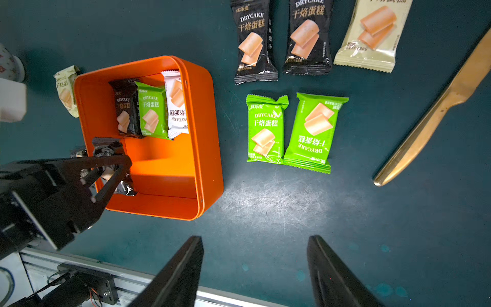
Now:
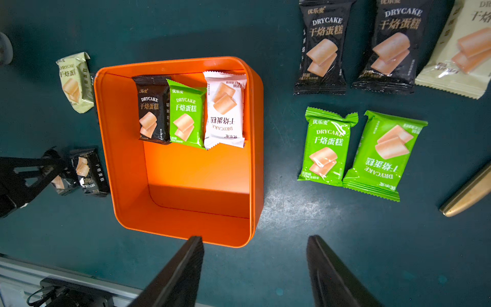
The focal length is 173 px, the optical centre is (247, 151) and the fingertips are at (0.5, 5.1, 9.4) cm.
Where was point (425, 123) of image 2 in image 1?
[346, 99]
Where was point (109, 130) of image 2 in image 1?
[90, 128]
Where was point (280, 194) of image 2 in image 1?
[237, 176]
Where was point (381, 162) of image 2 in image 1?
[310, 138]
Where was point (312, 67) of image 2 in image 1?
[245, 59]
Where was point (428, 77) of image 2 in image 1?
[345, 57]
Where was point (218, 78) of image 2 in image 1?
[172, 76]
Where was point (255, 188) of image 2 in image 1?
[200, 169]
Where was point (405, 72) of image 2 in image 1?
[320, 54]
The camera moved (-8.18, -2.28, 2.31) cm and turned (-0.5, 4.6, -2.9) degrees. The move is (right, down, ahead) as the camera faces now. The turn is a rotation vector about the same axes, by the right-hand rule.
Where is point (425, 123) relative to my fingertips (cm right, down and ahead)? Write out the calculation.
In image 1: (346, 99)
Lens distortion: small
Without the rotation = (346, 99) rotated by (0.5, -4.6, 2.9) degrees = (331, 104)
Parallax in x = 331 - 425 = -94 px
Pixels from centre = 331 - 247 = 84 px
Depth = (focal length * move right - pixels from centre * move ahead) / parallax = (173 * (-8.18) - 84 * 2.31) / (-94) = (-1415.14 - 194.04) / (-94) = -1609.18 / (-94) = 17.1 cm
Right of the camera: about 17.7 cm
Down from the camera: about -2.6 cm
From the fingertips = (right, down, depth) - fingertips = (17.7, -2.6, 17.1) - (0.5, 5.1, 9.4) = (17.2, -7.7, 7.7) cm
Would the fingertips close on that exact spot? no
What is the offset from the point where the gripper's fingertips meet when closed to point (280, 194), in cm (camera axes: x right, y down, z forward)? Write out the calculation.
In image 1: (237, 176)
Lens distortion: small
Without the rotation = (237, 176) rotated by (0.5, -4.6, 2.9) degrees = (222, 174)
Parallax in x = 222 - 280 = -58 px
Pixels from centre = 222 - 247 = -25 px
Depth = (focal length * move right - pixels from centre * move ahead) / parallax = (173 * (-8.18) - (-25) * 2.31) / (-58) = (-1415.14 - (-57.75)) / (-58) = -1357.39 / (-58) = 23.4 cm
Right of the camera: about 4.5 cm
Down from the camera: about 5.5 cm
From the fingertips = (right, down, depth) - fingertips = (4.5, 5.5, 23.4) - (0.5, 5.1, 9.4) = (4.0, 0.4, 14.0) cm
Would the fingertips close on that exact spot? no
